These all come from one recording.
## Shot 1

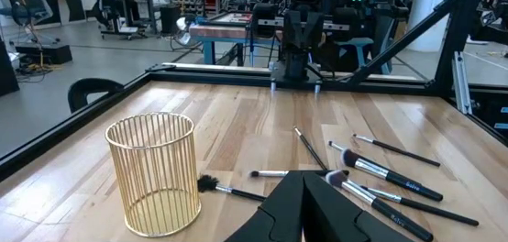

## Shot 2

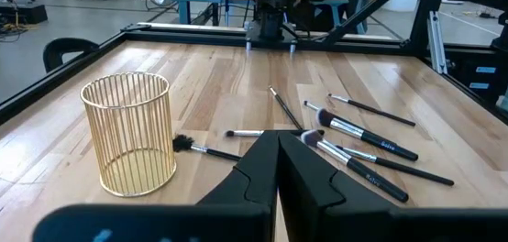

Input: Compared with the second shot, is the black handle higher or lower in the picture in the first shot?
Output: lower
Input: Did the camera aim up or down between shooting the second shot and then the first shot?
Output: up
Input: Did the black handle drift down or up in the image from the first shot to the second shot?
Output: up
